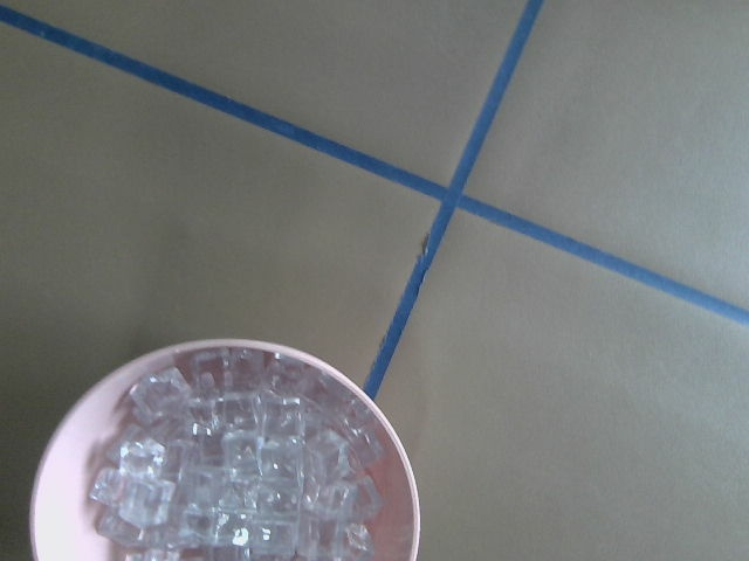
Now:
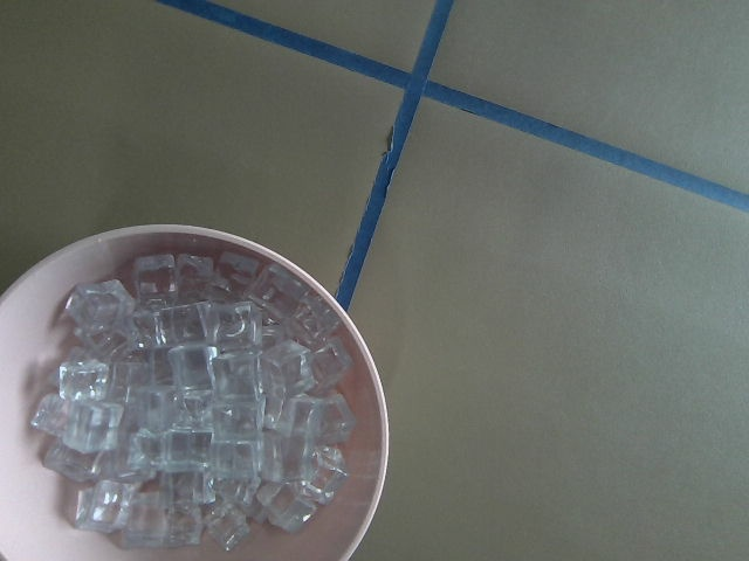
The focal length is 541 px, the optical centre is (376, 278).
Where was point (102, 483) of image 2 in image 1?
[150, 551]
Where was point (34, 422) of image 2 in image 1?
[93, 495]
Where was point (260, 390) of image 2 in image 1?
[301, 476]
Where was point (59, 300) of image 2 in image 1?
[125, 388]
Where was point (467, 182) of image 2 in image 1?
[492, 285]
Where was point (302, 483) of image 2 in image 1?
[333, 559]
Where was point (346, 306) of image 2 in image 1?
[376, 392]
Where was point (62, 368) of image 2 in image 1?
[124, 450]
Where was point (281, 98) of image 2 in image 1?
[329, 202]
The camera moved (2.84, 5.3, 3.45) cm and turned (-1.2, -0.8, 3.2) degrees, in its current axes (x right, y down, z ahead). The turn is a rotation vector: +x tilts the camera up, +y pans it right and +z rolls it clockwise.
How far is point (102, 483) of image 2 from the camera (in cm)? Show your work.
Match in image 1: (150, 551)
Lens distortion: small
Corrected for the turn = (150, 551) rotated by (1.2, 0.8, -3.2) degrees = (176, 547)
Disparity in x = 176 − 102 = 74 px
Pixels from centre = 176 − 376 = -200 px
Depth = (focal length × move right − pixels from centre × move ahead) ÷ disparity = (541 × 2.84 − (-200) × 3.45) ÷ 74 = (1536.44 − (-690)) ÷ 74 = 2226.44 ÷ 74 = 30.1 cm
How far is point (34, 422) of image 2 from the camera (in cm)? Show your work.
Match in image 1: (93, 495)
Lens distortion: small
Corrected for the turn = (93, 495) rotated by (1.2, 0.8, -3.2) degrees = (117, 495)
Disparity in x = 117 − 34 = 83 px
Pixels from centre = 117 − 376 = -259 px
Depth = (focal length × move right − pixels from centre × move ahead) ÷ disparity = (541 × 2.84 − (-259) × 3.45) ÷ 83 = (1536.44 − (-893.55)) ÷ 83 = 2429.99 ÷ 83 = 29.3 cm
